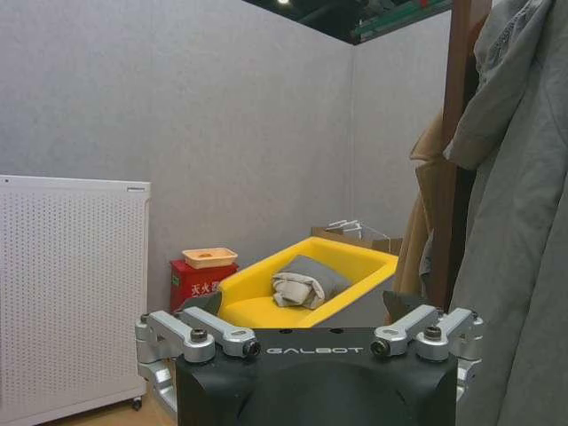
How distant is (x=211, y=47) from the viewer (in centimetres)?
207.9

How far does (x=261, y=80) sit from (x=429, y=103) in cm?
110.1

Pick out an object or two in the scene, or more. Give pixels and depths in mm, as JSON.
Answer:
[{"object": "folded cloth", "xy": [300, 287], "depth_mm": 1891}]

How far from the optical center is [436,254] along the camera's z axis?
53.2 centimetres

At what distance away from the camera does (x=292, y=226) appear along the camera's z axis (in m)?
2.589

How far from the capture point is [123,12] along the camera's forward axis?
5.847ft

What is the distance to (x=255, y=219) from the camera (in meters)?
2.393

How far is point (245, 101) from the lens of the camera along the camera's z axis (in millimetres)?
2254

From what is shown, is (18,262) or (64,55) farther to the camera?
(64,55)

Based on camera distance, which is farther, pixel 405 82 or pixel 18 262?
pixel 405 82

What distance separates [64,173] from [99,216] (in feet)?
1.358

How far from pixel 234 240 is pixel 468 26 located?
1.978 meters

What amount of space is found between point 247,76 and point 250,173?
61.8 centimetres

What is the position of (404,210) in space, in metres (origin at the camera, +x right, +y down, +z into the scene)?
(0.801, -0.052, 2.379)

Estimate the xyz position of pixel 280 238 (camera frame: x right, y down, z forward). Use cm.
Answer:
(-3.9, 14.5, 254.0)

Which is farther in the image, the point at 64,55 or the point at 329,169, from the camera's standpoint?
the point at 329,169

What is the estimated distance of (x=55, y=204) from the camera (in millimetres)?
1379

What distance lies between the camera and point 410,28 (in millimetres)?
2311
